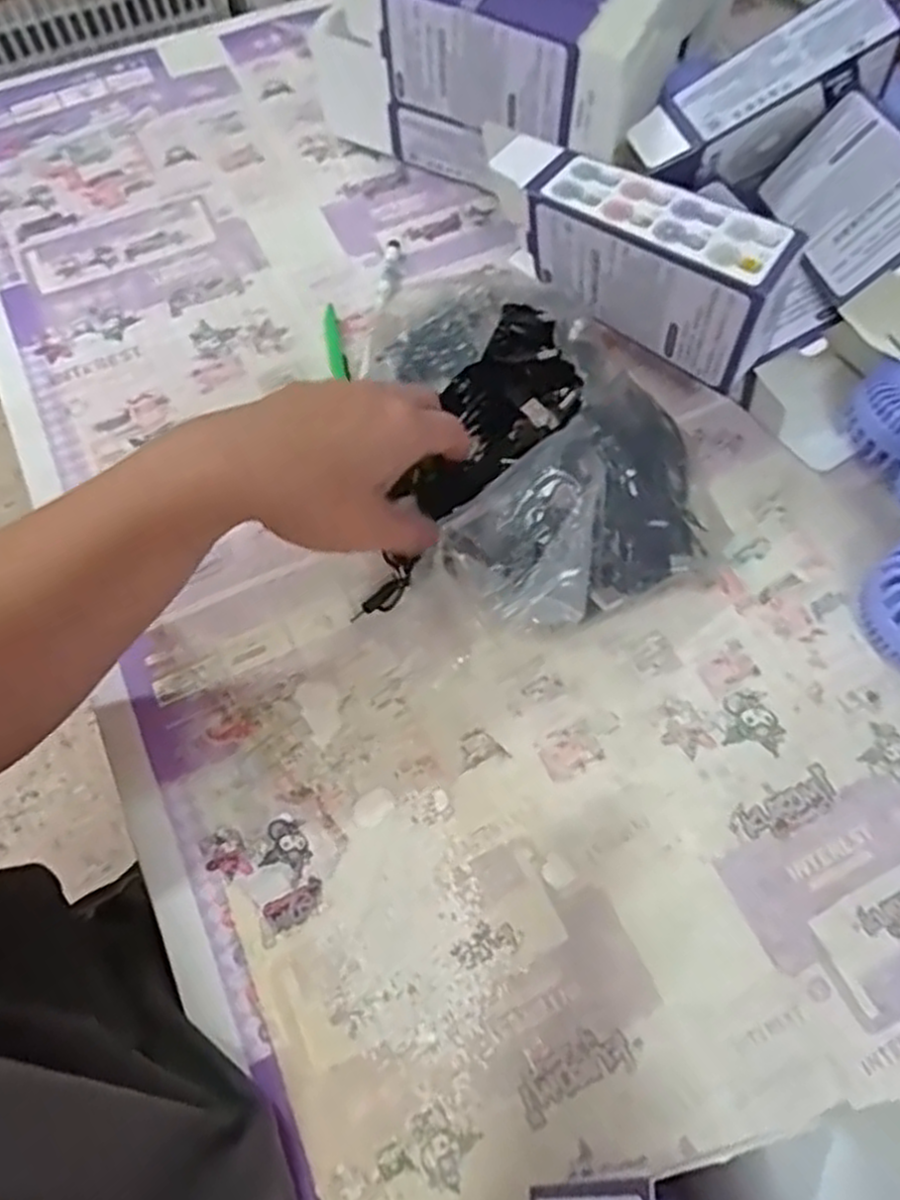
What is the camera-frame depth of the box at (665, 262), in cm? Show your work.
Opposite edges: (490, 160), (791, 276)
Physical span across the view ≈ 17.2 cm
Span in pixels = √((791 - 490)² + (276 - 160)²) = 323 px
Focal length ≈ 790 px
Depth = focal length × physical span / span in pixels = 790 × 17.2 / 323 = 42.1 cm
